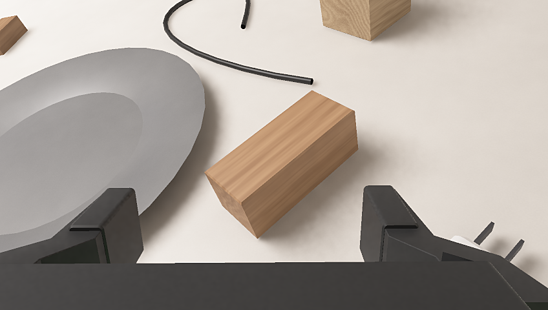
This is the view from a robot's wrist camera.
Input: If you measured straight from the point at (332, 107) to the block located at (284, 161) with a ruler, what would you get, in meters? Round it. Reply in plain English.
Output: The distance of the point at (332, 107) from the block located at (284, 161) is about 0.04 metres.
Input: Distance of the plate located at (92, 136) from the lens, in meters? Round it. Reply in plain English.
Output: The camera's distance to the plate located at (92, 136) comes out to 0.29 metres.
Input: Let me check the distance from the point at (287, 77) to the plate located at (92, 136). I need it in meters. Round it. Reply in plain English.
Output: The distance from the point at (287, 77) to the plate located at (92, 136) is 0.15 metres.
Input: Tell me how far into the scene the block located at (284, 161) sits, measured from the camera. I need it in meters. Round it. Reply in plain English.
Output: The camera sees the block located at (284, 161) at a depth of 0.19 metres.
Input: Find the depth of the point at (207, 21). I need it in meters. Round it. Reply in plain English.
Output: The point at (207, 21) lies at roughly 0.39 metres from the camera.
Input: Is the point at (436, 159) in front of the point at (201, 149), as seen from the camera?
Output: Yes
